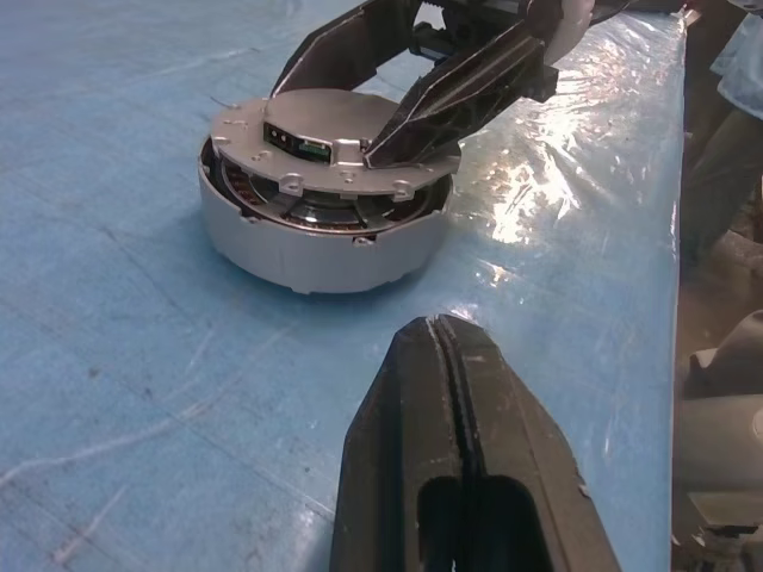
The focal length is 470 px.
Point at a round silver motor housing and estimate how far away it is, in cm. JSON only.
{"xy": [311, 221], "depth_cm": 14.2}
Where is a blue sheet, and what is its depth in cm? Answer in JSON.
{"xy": [181, 393], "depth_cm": 13.2}
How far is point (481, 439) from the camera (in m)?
0.06
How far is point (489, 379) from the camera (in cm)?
7.3
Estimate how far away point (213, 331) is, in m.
0.15
